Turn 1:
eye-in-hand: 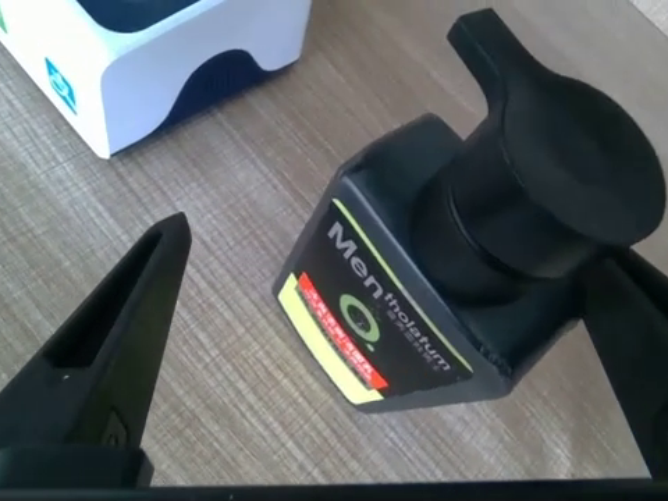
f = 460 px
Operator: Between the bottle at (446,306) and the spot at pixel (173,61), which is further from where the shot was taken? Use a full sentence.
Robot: Between the spot at pixel (173,61) and the bottle at (446,306), the one lying at greater depth is the spot at pixel (173,61).
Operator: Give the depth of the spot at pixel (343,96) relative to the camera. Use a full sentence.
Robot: The distance from the camera to the spot at pixel (343,96) is 9 inches.
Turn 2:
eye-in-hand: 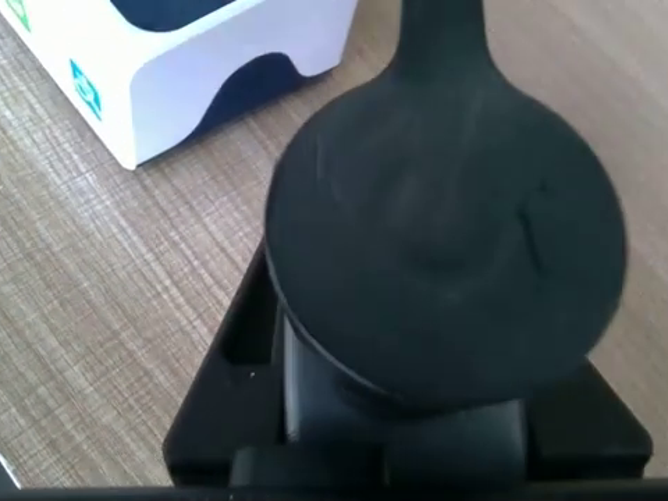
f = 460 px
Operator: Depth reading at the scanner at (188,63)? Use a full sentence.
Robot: The scanner at (188,63) appears at a camera distance of 6 inches.
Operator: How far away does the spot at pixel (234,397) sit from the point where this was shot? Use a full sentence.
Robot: The camera is separated from the spot at pixel (234,397) by 3 inches.
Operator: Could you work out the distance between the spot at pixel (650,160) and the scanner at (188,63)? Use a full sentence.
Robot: The direct distance between the spot at pixel (650,160) and the scanner at (188,63) works out to 10 inches.
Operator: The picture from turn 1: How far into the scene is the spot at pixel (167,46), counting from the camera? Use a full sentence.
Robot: The depth at the spot at pixel (167,46) is 6 inches.
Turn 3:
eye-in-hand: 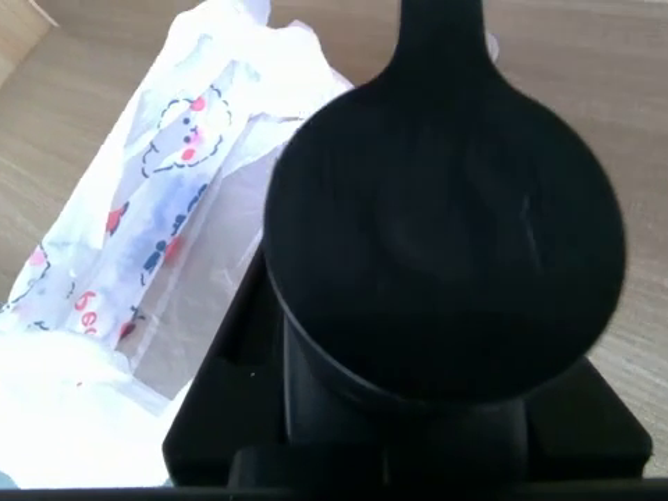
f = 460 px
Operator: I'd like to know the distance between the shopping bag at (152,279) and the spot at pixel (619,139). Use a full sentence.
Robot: The 3D distance between the shopping bag at (152,279) and the spot at pixel (619,139) comes to 15 inches.
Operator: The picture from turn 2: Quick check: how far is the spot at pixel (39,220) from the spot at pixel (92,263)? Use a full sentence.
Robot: Between the spot at pixel (39,220) and the spot at pixel (92,263), the distance is 1 inch.
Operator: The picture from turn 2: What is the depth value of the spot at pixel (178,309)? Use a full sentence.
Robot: The distance from the camera to the spot at pixel (178,309) is 6 inches.
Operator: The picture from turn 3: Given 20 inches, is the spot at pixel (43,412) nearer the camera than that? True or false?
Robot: true
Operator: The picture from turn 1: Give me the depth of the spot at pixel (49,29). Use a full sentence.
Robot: The range from the camera to the spot at pixel (49,29) is 6 inches.
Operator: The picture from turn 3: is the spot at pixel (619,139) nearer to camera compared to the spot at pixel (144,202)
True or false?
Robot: true
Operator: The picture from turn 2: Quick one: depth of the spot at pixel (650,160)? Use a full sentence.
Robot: The spot at pixel (650,160) has a depth from the camera of 10 inches.
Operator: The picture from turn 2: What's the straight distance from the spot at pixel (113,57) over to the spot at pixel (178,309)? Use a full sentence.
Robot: From the spot at pixel (113,57) to the spot at pixel (178,309) it is 3 inches.
